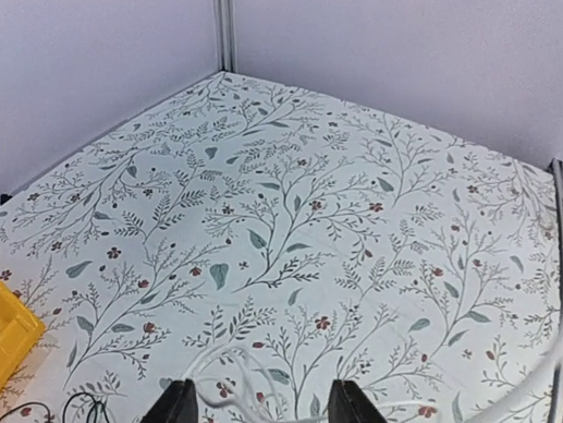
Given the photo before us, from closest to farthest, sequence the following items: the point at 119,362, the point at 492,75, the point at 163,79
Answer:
the point at 119,362 → the point at 492,75 → the point at 163,79

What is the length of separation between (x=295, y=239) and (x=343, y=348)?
138 millimetres

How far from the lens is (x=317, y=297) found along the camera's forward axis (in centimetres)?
35.1

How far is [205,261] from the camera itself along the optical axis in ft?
1.25

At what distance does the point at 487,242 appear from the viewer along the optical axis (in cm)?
40.8

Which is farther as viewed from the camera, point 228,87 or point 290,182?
point 228,87

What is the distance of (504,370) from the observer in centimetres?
28.5

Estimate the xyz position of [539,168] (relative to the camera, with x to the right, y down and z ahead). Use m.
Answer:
(0.494, -0.080, 0.591)

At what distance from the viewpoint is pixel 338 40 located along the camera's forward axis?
663 mm

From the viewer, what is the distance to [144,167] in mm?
504

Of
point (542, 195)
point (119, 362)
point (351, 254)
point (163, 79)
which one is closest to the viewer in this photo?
point (119, 362)

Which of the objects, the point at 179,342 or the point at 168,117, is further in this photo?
the point at 168,117

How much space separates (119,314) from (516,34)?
69.1 centimetres

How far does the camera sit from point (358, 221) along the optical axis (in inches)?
16.94

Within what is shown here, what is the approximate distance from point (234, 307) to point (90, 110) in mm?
449

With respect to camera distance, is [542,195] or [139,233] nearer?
[139,233]

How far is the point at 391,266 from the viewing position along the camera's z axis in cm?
38.0

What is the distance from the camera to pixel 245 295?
349mm

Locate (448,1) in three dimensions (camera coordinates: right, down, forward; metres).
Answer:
(0.284, -0.349, 0.514)

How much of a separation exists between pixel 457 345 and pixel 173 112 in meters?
0.57

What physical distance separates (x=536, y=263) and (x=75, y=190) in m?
0.61

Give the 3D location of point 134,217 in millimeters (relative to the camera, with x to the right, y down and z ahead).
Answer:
(-178, 7, 427)

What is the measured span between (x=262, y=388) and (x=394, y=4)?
0.62m
